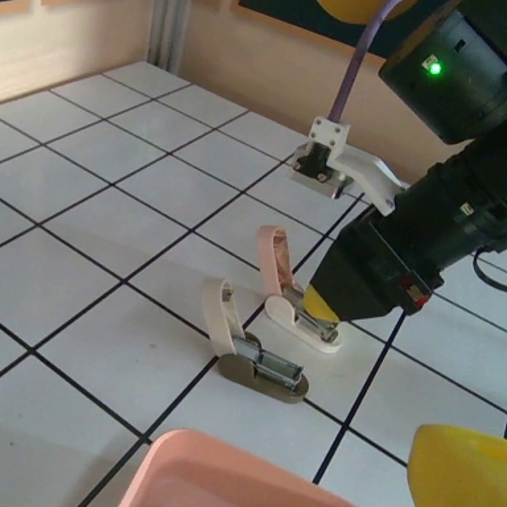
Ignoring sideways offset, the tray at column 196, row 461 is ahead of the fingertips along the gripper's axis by 0.15 m.
